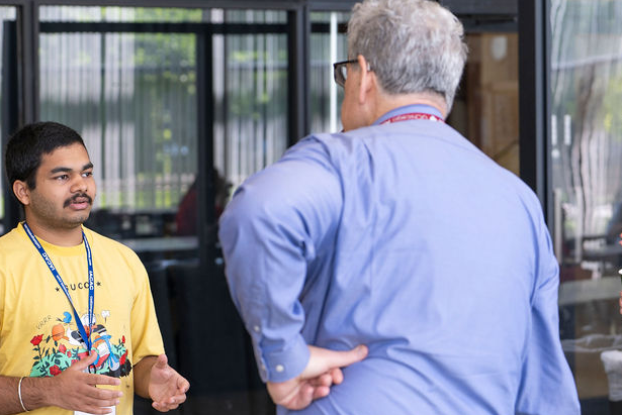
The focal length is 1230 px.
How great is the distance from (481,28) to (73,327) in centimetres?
468

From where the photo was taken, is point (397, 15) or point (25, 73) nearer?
point (397, 15)

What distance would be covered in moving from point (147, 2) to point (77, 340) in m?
3.66

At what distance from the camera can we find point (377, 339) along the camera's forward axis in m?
2.01

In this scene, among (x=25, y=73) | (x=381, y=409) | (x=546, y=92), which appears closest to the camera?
(x=381, y=409)

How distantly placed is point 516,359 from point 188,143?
5019mm

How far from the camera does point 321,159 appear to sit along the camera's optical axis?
201 cm

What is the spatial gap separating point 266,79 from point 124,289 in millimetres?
3794

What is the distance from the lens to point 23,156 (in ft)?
11.3

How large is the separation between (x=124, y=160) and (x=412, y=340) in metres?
5.06

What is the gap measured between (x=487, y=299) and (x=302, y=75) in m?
5.02

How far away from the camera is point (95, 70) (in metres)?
6.76

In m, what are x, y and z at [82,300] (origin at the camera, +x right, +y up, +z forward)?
(-0.62, -0.25, 3.35)

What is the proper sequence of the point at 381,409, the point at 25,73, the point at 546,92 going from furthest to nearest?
the point at 25,73 > the point at 546,92 > the point at 381,409

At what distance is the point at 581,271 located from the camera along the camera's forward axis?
6.68m

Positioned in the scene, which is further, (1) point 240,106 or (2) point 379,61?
(1) point 240,106

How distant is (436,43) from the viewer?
2.11 m

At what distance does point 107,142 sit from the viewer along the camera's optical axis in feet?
22.5

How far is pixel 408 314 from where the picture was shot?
6.62 ft

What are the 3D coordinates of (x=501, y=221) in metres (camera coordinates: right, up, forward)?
(0.32, -0.02, 2.13)

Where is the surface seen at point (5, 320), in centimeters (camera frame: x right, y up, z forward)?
(-82, -30, 328)

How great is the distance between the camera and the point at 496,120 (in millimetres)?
7644
